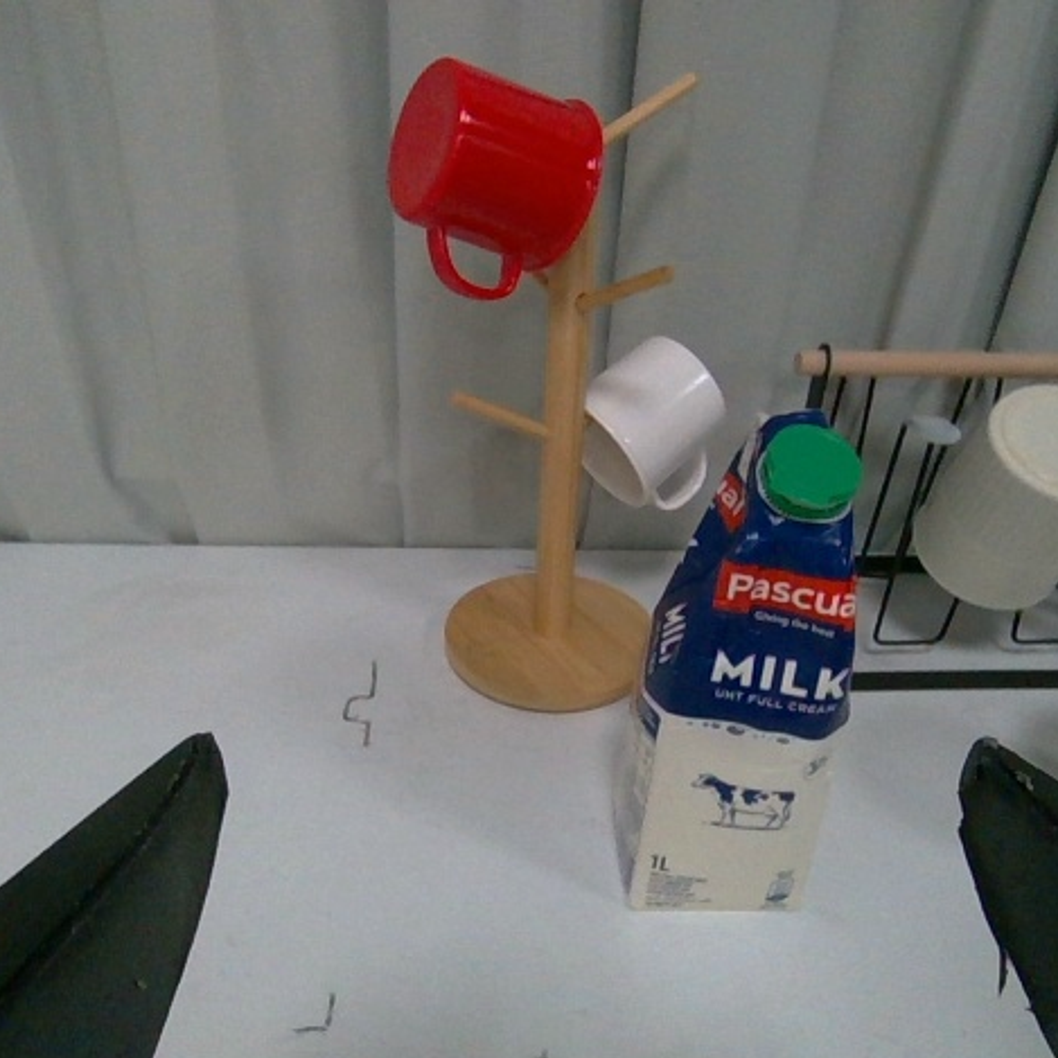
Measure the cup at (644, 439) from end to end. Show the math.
Actual size ≈ 9.0 cm
Endpoints: (626, 501), (673, 341)
Size in pixels = √((673 - 626)² + (501 - 341)²) = 167 px
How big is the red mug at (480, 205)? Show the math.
Actual size ≈ 8.4 cm
Endpoints: (452, 289), (521, 86)
Size in pixels = √((521 - 452)² + (289 - 86)²) = 214 px
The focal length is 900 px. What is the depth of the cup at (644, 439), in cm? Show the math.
Distance from the camera = focal length × actual size / size in pixels = 900 × 9.0 / 167 = 48.5 cm
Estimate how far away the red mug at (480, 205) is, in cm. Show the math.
Distance from the camera = focal length × actual size / size in pixels = 900 × 8.4 / 214 = 35.3 cm
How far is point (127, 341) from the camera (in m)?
0.536
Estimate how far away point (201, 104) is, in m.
0.449
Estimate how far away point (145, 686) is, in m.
0.507
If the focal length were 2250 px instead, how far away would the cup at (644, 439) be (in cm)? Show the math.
Distance from the camera = focal length × actual size / size in pixels = 2250 × 9.0 / 167 = 121.3 cm
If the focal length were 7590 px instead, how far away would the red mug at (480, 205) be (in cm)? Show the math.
Distance from the camera = focal length × actual size / size in pixels = 7590 × 8.4 / 214 = 297.9 cm
